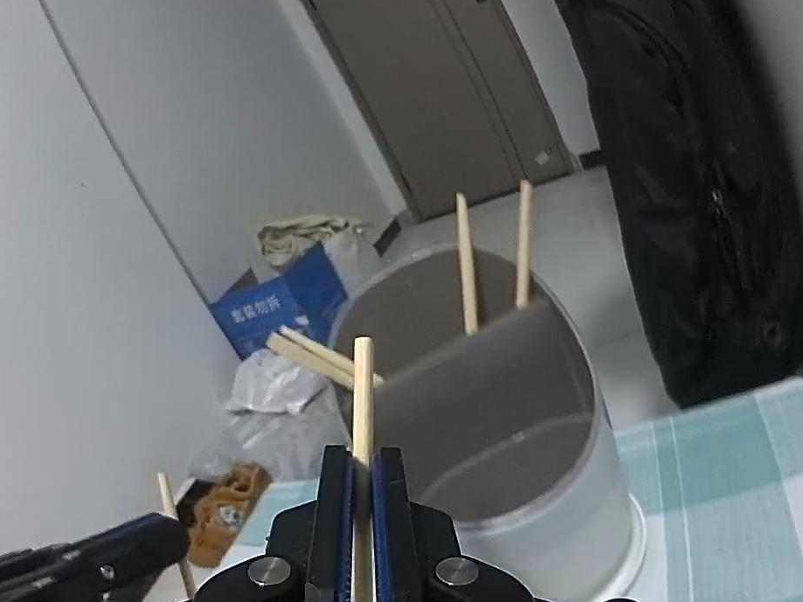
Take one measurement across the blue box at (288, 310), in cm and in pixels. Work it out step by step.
True size ~ 36.4 cm
Edge pixels: (230, 342), (341, 281)
Size in pixels = sqrt((341 - 230)**2 + (342 - 281)**2) = 127 px
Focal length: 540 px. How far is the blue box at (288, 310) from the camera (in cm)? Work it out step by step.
Distance = focal length * true size / size in pixels = 540 * 36.4 / 127 = 154.8 cm
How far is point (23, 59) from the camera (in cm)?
108.5
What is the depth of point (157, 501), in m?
1.212
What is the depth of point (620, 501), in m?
0.224
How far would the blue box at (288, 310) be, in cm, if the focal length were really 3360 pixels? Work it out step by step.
Distance = focal length * true size / size in pixels = 3360 * 36.4 / 127 = 963.0 cm
